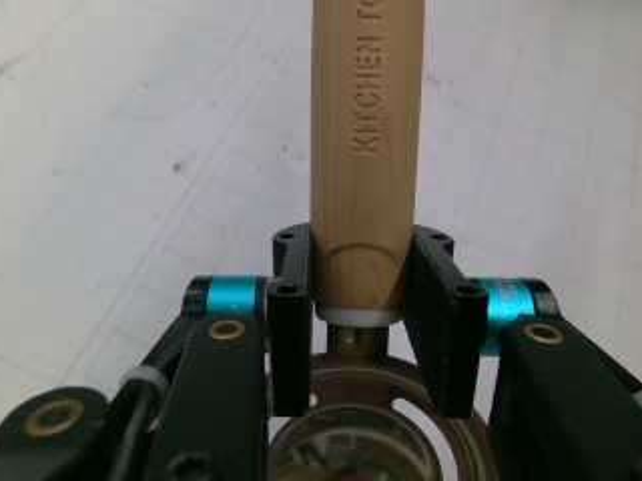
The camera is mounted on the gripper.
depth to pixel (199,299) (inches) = 3.3
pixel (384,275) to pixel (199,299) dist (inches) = 1.5
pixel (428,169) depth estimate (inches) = 8.5
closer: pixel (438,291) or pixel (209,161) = pixel (438,291)
